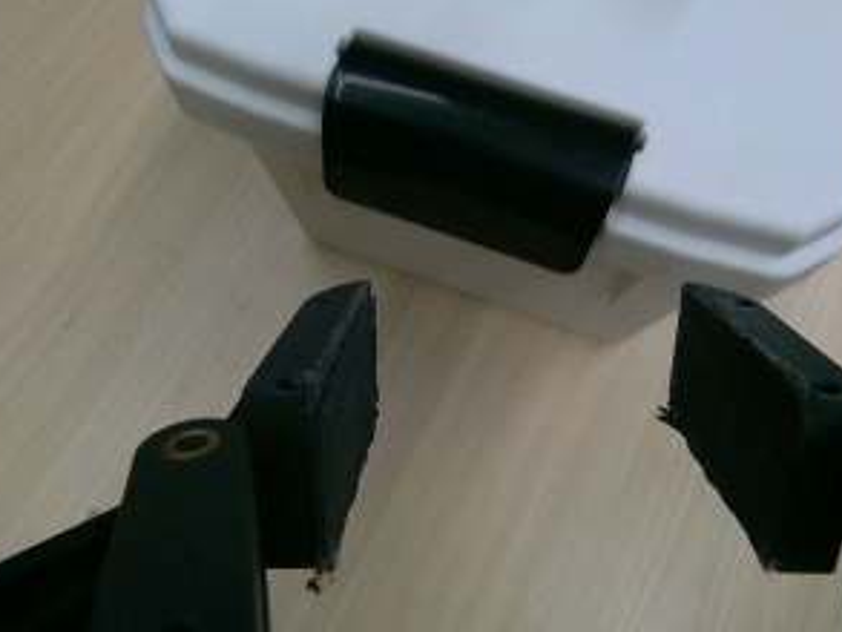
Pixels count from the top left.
The black latch near <495, 165> is how far from the camera? Round it. Answer in a sentence. It's about 13 cm away.
Please tell me how long the black latch near <495, 165> is. Round it. Tell me briefly. About 6 cm.
Before I do anything, I need to know how wide the black latch near <495, 165> is. Round it. Tell me briefly. Just about 4 cm.
So how far away from us is the white lid near <722, 38> in this picture? Round it. Answer in a sentence. It's about 14 cm away.
